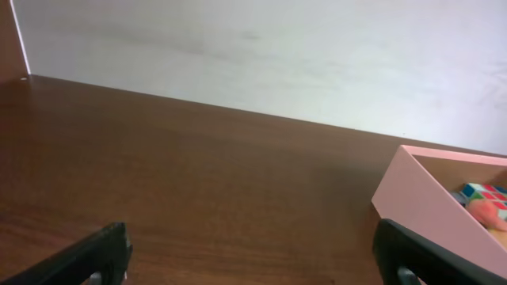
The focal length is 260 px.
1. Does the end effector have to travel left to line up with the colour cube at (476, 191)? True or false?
False
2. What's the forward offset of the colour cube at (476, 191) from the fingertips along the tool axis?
0.224m
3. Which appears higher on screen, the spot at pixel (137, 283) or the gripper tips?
The gripper tips
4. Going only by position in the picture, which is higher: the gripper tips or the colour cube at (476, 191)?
The colour cube at (476, 191)
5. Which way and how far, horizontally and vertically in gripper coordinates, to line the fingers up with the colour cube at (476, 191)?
0.314m right; 0.148m down
